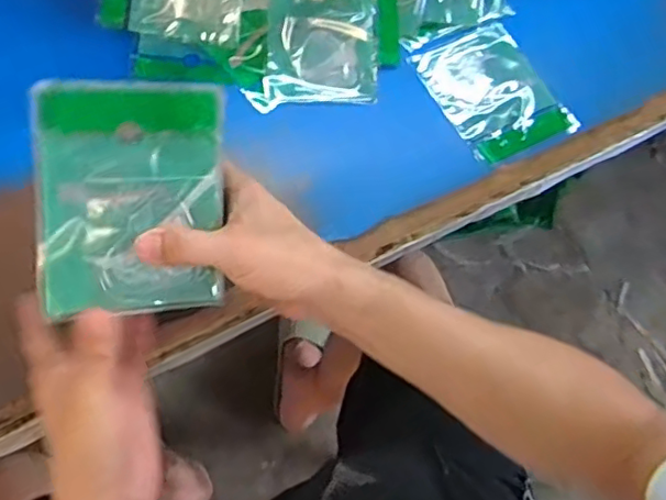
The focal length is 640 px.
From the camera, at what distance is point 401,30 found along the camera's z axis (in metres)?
0.60

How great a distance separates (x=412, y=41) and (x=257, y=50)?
0.501 ft

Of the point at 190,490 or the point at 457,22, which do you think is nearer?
the point at 457,22

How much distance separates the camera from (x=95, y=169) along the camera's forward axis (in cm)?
37.5

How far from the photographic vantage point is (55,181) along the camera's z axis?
1.213ft

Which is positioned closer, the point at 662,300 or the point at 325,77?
the point at 325,77

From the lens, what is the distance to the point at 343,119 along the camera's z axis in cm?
58.4

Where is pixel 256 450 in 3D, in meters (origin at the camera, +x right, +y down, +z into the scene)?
(-0.139, 0.342, 1.201)

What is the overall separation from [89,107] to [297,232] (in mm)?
150

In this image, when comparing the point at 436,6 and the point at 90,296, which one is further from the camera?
the point at 436,6

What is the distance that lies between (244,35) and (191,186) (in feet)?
0.83

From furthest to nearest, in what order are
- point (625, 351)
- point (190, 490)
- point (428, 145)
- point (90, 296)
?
point (625, 351) → point (190, 490) → point (428, 145) → point (90, 296)

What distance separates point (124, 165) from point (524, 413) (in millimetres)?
299

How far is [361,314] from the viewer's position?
1.393 feet

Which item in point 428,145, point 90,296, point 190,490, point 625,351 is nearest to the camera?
point 90,296

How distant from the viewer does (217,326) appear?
53.0cm

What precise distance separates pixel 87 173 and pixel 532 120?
1.322 feet

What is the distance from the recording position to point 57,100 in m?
0.35

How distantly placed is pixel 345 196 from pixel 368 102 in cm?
9.7

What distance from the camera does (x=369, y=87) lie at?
1.928ft

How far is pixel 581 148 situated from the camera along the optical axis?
0.61 metres

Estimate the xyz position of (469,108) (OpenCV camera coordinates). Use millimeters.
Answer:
(128, -137, 597)

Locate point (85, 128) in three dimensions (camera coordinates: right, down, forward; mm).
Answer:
(-145, -72, 360)
